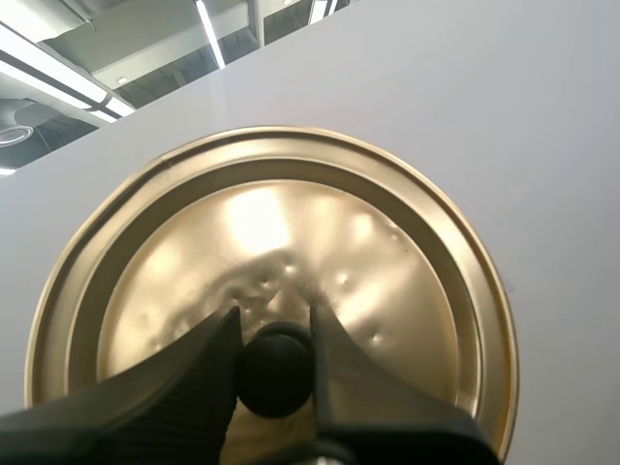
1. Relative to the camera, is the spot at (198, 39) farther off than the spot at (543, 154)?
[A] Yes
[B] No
A
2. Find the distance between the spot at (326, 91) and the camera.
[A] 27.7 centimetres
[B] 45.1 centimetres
A
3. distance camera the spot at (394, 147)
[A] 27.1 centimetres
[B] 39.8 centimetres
A
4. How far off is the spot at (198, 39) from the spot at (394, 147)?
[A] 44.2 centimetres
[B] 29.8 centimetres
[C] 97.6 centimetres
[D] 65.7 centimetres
B
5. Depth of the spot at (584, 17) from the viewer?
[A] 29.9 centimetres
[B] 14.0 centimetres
A
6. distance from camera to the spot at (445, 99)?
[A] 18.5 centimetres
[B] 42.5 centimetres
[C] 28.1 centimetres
C
